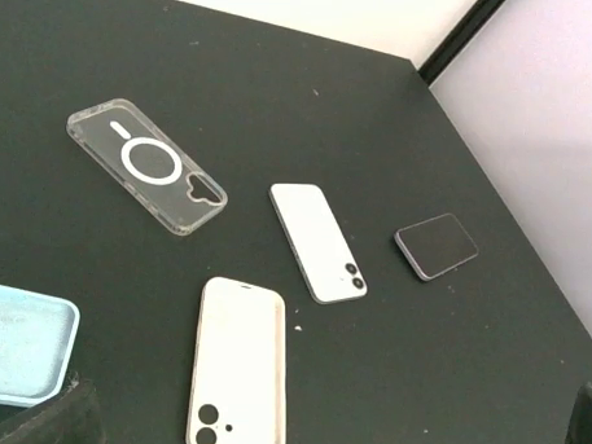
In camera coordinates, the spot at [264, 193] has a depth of 553 millimeters.
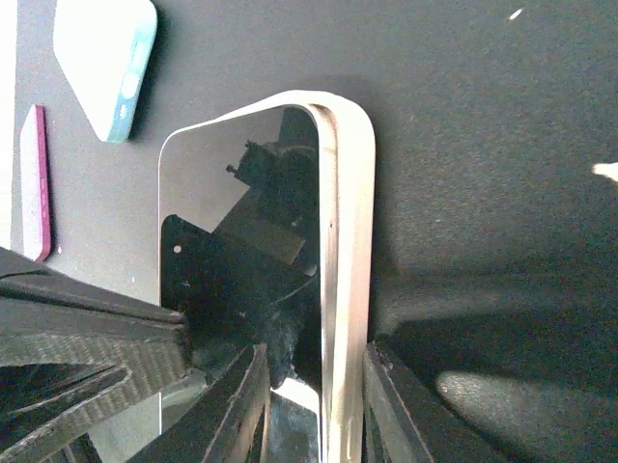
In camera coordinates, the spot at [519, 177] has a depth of 74 millimeters.
